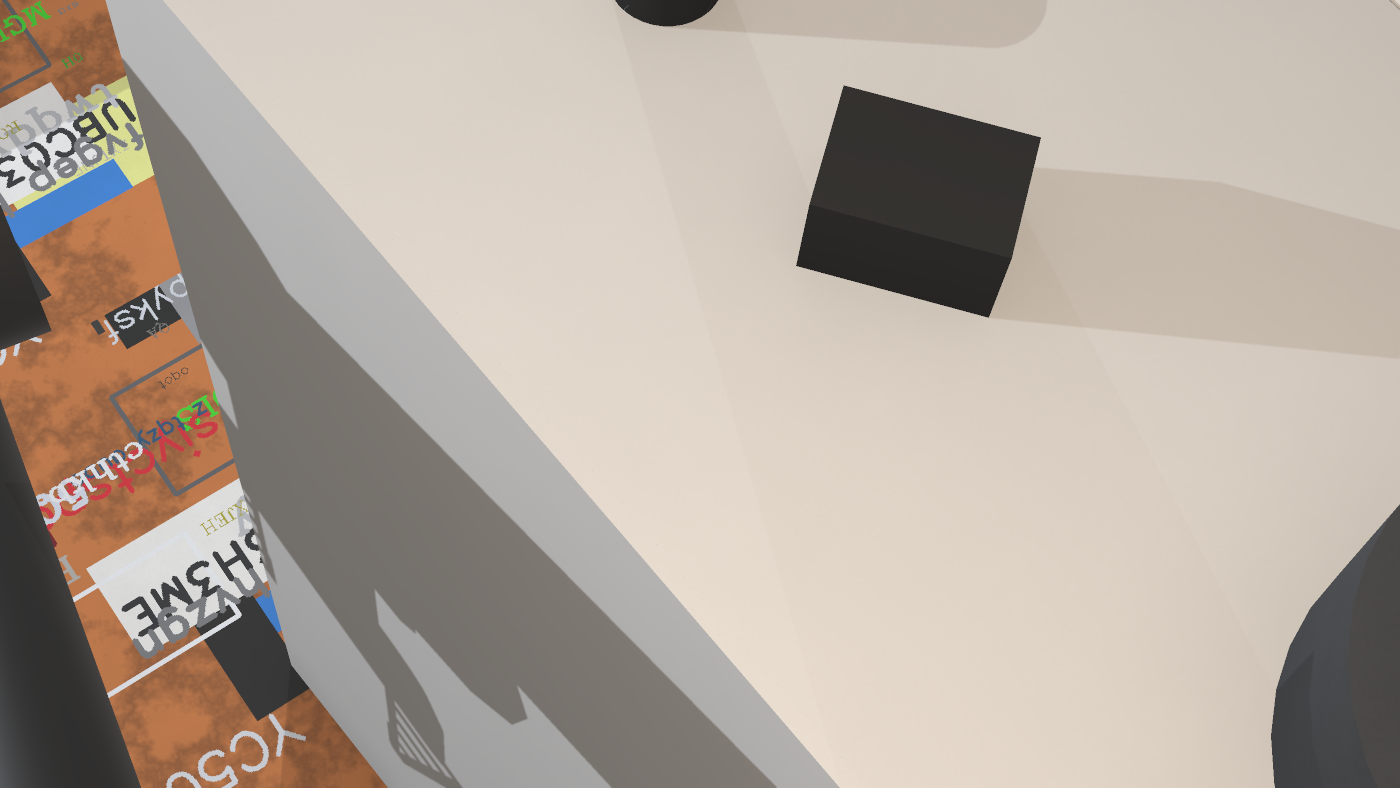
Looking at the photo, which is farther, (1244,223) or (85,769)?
(1244,223)

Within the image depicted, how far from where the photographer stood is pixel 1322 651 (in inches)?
17.23

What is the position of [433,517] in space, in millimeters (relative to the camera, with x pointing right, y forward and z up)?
(-68, 604, -31)

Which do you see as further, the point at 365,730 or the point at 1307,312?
the point at 365,730

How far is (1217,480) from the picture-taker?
48.5cm

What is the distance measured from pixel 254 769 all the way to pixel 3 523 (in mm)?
539

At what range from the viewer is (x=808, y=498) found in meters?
0.478

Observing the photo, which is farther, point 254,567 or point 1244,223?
point 254,567

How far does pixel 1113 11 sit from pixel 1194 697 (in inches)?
6.29

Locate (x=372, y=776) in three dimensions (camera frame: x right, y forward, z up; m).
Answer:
(-0.136, 0.987, -0.158)

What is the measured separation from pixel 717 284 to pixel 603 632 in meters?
0.087

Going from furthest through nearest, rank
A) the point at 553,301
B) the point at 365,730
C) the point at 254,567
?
1. the point at 254,567
2. the point at 365,730
3. the point at 553,301

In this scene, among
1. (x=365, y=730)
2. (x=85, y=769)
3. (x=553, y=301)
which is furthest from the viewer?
(x=365, y=730)

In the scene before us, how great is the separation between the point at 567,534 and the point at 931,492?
80mm

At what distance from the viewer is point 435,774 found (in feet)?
2.814

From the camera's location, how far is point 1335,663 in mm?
427

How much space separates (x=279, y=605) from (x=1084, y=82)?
49.7 centimetres

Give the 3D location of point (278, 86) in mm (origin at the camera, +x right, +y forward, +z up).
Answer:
(-90, 510, 66)

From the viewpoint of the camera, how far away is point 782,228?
50.3 centimetres

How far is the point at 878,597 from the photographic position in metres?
0.470

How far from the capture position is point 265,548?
0.869 meters

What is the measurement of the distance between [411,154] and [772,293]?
8.2 centimetres

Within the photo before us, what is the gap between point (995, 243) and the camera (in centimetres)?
47.5
